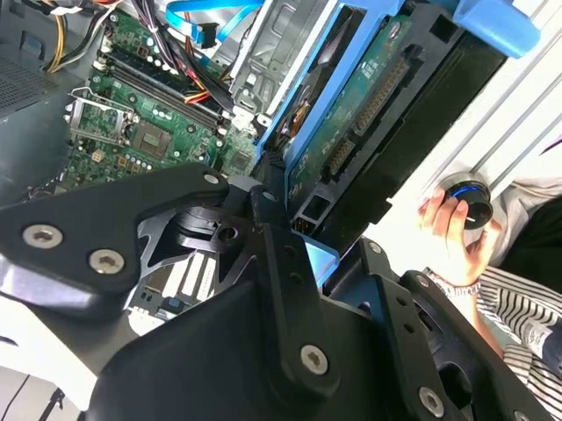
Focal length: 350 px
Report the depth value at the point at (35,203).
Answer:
Around 0.070 metres
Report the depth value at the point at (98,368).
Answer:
Around 0.058 metres
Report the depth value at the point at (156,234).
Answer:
Around 0.094 metres
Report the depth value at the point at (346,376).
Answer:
Around 0.070 metres
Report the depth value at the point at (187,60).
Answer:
Around 0.331 metres
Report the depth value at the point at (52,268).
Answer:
Around 0.060 metres
